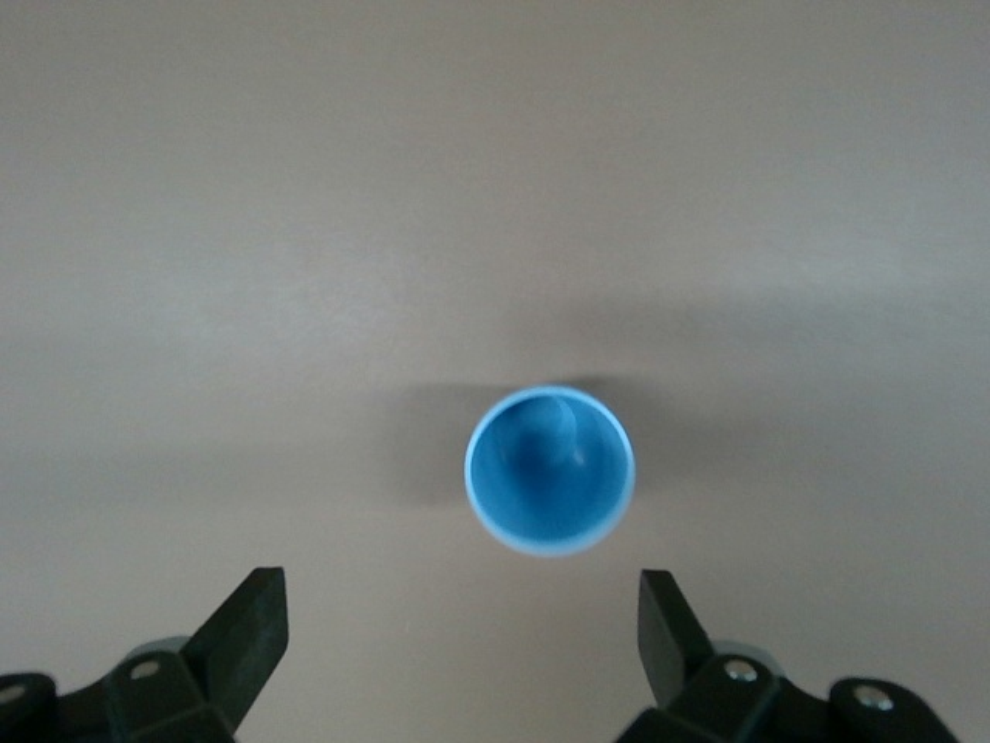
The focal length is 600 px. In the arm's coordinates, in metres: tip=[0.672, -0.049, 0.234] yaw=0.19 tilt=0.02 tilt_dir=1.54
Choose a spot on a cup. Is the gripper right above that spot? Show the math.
Cup: at (548, 460)
Spot straight below the gripper: (478, 482)
Offset right in the image ≈ 0.042 m
Offset up in the image ≈ -0.008 m, ignoring height (the point only appears above the landing spot because of the viewpoint)
Image right, in the arm's axes = (cos(yaw), sin(yaw)) = (cos(0.19), sin(0.19)) = (0.982, 0.189)
Image up, in the arm's axes = (-sin(yaw), cos(yaw)) = (-0.189, 0.982)
Move = offset right × image right + offset up × image up = 0.042 × (0.982, 0.189) + (-0.008) × (-0.189, 0.982) = (0.043, 0.000) m
New position = tip + move = (0.672, -0.049) + (0.043, 0.000) = (0.715, -0.049) m
Distance to move = √(0.043² + 0.000²) = 0.043 m
Lined up (within 0.02 m)? 0.043 ≥ 0.02, so no
